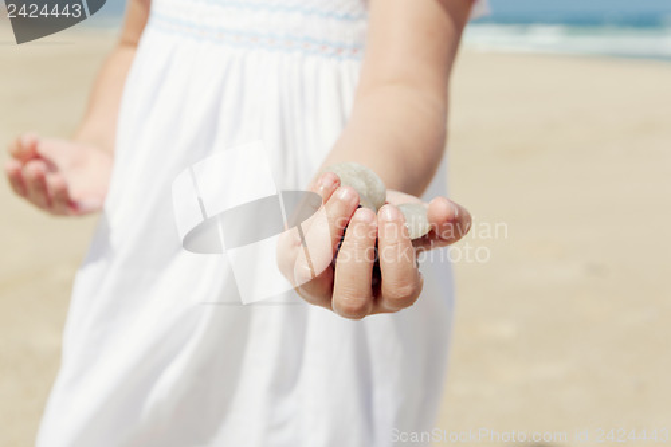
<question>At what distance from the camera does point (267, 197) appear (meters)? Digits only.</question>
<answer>0.539</answer>
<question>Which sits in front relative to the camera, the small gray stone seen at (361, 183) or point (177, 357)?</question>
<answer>small gray stone seen at (361, 183)</answer>
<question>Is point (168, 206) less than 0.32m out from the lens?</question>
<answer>no</answer>
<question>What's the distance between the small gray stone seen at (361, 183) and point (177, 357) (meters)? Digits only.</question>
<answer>0.151</answer>
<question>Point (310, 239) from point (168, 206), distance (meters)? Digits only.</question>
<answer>0.150</answer>
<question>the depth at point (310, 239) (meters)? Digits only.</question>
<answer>0.426</answer>
